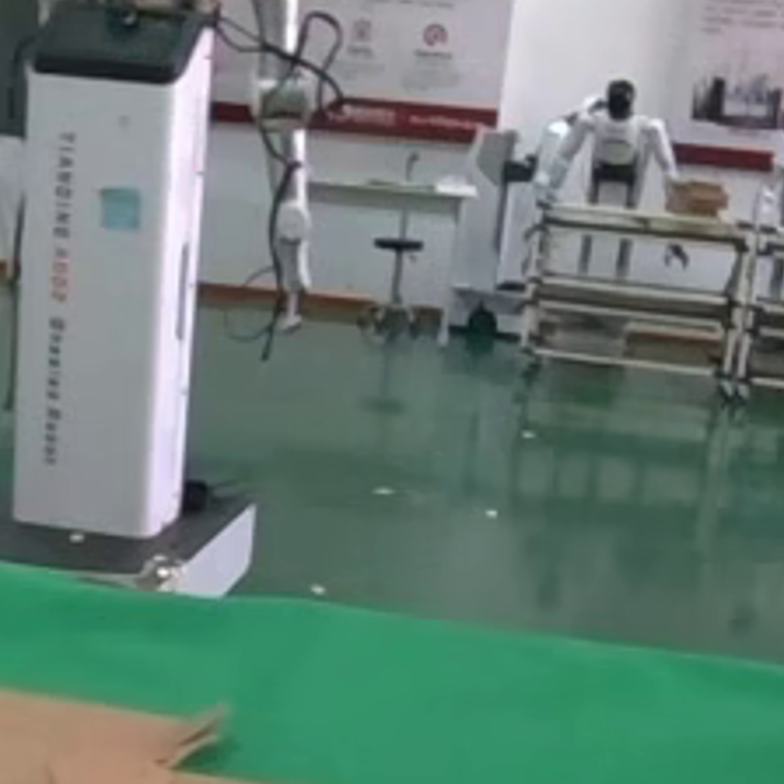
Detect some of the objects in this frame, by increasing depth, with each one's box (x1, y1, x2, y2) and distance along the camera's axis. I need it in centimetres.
white robot: [539, 80, 679, 280]; 626.8 cm
brown cardboard box: [665, 178, 728, 217]; 629.1 cm

